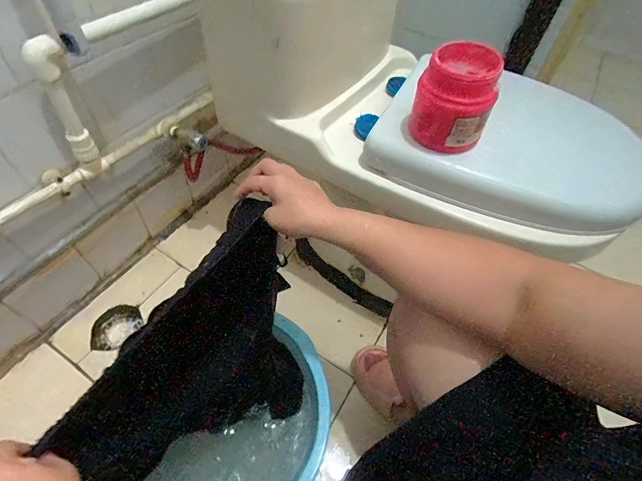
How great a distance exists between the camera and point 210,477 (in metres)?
0.570

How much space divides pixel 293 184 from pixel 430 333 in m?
0.223

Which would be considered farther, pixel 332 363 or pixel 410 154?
pixel 332 363

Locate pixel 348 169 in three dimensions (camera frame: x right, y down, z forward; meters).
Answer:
(0.044, -0.111, 0.551)

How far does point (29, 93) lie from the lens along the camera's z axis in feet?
1.789

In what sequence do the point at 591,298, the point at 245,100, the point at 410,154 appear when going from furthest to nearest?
the point at 245,100 > the point at 410,154 > the point at 591,298

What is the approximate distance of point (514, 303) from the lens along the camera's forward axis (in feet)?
1.035

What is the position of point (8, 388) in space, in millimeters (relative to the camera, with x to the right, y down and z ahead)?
(-622, 296, 705)

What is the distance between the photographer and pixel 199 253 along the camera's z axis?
919 mm

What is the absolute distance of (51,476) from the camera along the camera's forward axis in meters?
0.259

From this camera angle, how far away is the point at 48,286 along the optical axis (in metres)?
0.728

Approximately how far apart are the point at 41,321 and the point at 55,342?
5.3cm

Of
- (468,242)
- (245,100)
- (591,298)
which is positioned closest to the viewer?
(591,298)

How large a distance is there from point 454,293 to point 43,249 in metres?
0.733

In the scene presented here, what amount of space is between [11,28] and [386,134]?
0.546 metres

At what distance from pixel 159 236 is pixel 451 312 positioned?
807 millimetres

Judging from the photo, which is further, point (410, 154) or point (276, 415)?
point (276, 415)

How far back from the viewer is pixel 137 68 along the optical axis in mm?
612

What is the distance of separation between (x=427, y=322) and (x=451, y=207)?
0.658 feet

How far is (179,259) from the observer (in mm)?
907

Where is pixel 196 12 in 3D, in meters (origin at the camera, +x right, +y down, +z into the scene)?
(-0.181, -0.334, 0.517)

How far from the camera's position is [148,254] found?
2.979 feet

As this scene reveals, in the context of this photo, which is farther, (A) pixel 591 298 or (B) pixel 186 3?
(B) pixel 186 3
